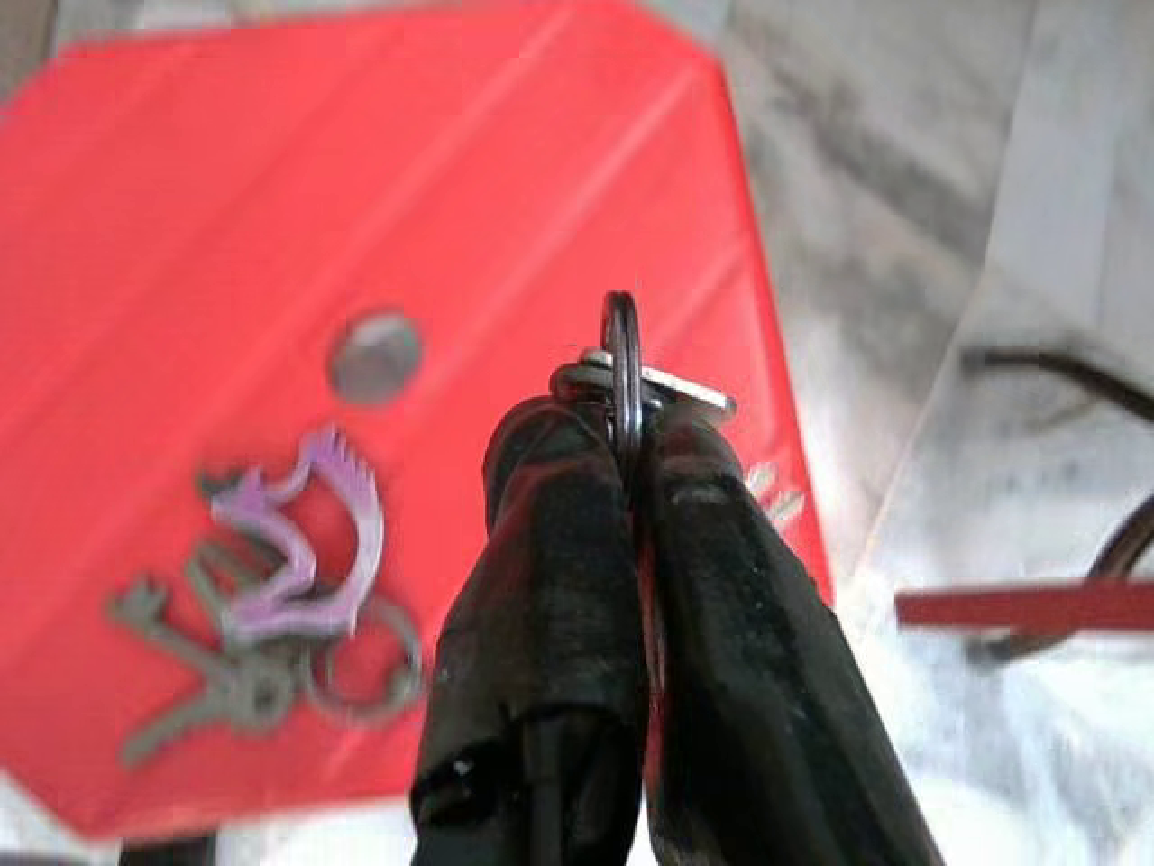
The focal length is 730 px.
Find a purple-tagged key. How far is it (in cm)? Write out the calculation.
Location: (271, 612)
Edge pixels: (293, 471), (309, 636)
Size in the image = √((309 − 293)² + (636 − 471)²) = 166 px
Actual size ≈ 4.9 cm
Depth = focal length × actual size / size in the image = 730 × 4.9 / 166 = 21.5 cm
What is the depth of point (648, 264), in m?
0.239
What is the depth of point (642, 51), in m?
0.254
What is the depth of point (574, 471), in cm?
7.2
